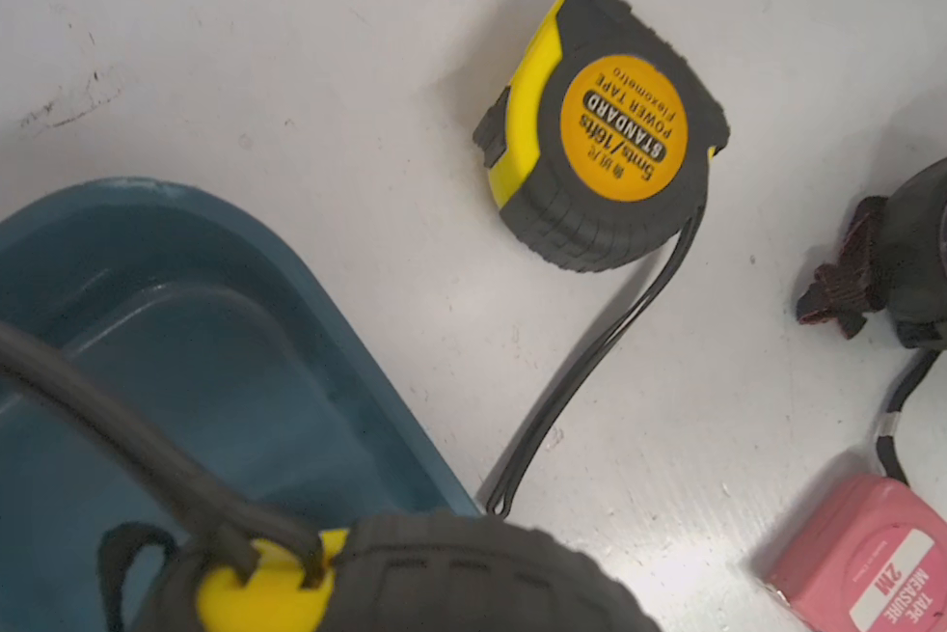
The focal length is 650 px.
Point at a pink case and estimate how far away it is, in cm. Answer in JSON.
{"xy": [865, 576], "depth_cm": 23.3}
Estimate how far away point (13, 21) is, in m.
0.217
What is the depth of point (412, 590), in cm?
6.3
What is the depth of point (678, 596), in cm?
24.9
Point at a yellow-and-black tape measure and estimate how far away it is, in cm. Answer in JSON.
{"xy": [602, 133], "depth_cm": 19.9}
